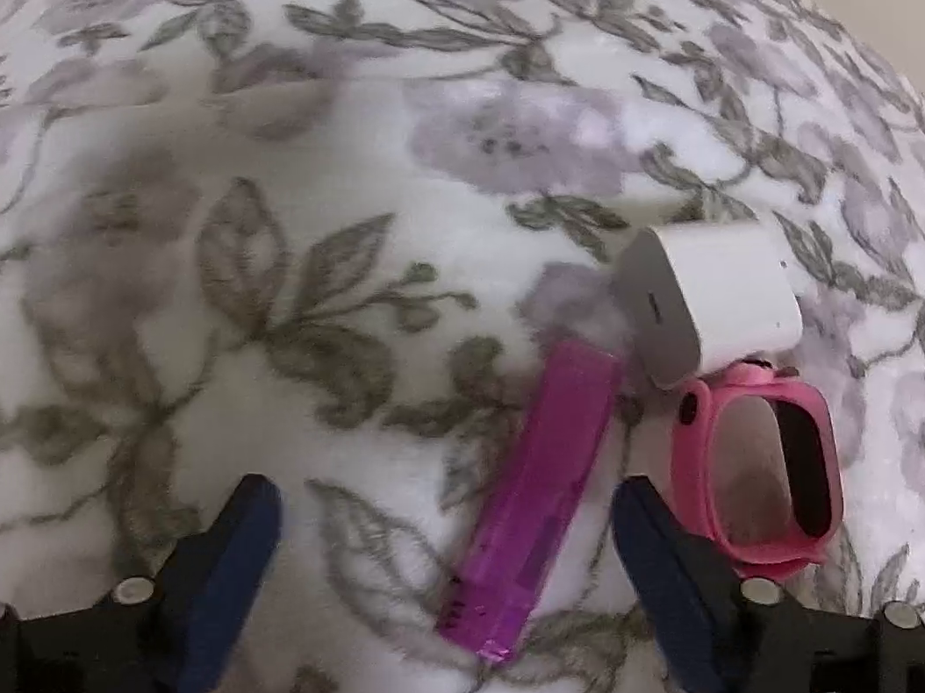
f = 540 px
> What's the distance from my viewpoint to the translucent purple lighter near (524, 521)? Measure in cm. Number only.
11.6
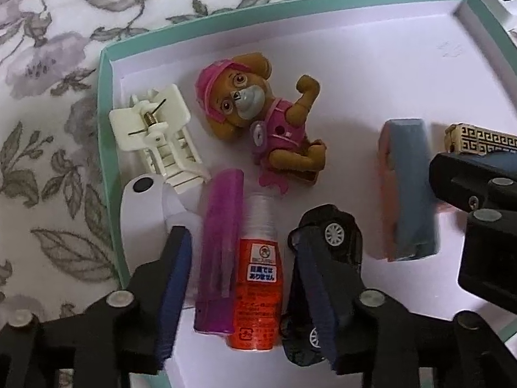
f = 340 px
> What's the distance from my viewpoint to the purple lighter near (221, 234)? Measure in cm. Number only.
14.7
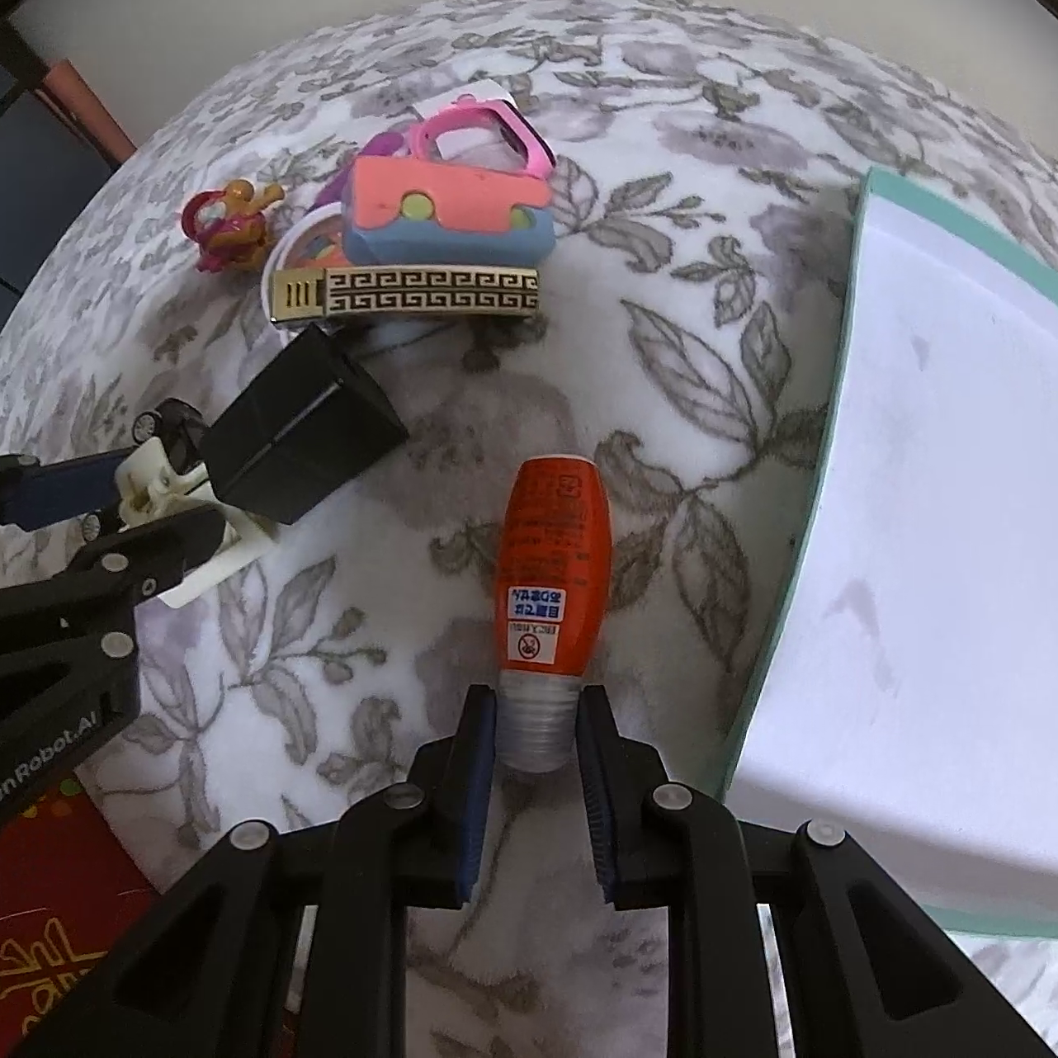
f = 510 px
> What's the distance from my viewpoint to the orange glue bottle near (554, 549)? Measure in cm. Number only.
11.5
